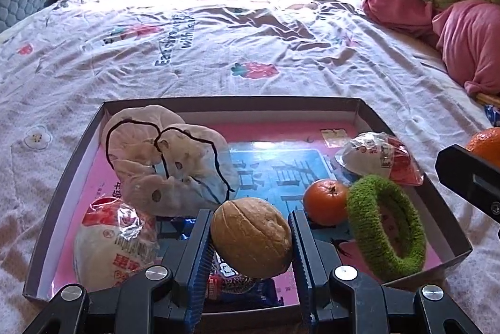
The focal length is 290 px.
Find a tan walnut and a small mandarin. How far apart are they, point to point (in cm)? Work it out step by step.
Tan walnut: pixel (251, 246), depth ~ 9.2 cm
Small mandarin: pixel (324, 200), depth ~ 20.3 cm
Gap across the image ~ 5.3 cm
Depth gap = 20.3 - 9.2 = 11.1 cm
Total distance = sqrt(gap across the image**2 + depth gap**2) = sqrt(5.3**2 + 11.1**2) = 12.3 cm
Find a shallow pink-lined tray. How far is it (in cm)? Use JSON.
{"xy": [60, 196], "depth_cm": 18.3}
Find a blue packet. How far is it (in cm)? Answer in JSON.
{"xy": [240, 285], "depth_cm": 14.6}
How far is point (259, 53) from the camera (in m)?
0.482
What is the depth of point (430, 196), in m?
0.214
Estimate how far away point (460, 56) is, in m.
0.538
